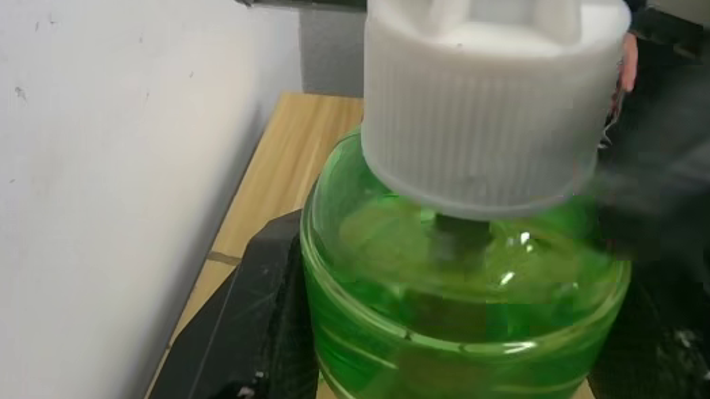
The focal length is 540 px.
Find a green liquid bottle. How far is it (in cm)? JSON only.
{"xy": [460, 329], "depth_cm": 6.0}
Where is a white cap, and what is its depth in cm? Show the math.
Location: (497, 23)
Edge pixels: (367, 28), (623, 36)
Apparent size = √((623 - 367)² + (36 - 28)²) = 256 px
Physical size ≈ 2.6 cm
Depth = focal length · physical size / apparent size = 540 · 2.6 / 256 = 5.5 cm
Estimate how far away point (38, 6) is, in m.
0.22
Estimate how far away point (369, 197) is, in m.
0.06
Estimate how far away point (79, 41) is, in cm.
24.9
